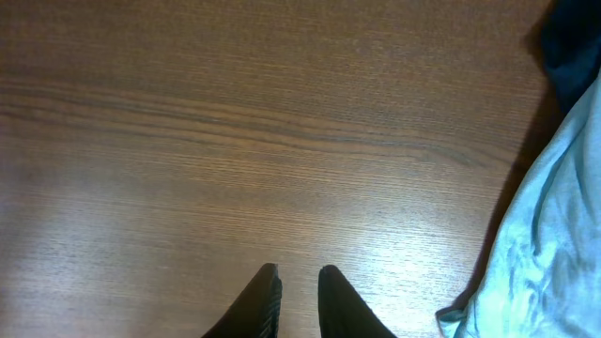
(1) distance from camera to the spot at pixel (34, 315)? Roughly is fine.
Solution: 32 centimeters
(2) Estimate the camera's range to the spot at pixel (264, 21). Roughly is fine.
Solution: 25 centimeters
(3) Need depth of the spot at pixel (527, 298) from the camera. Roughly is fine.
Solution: 30 centimeters
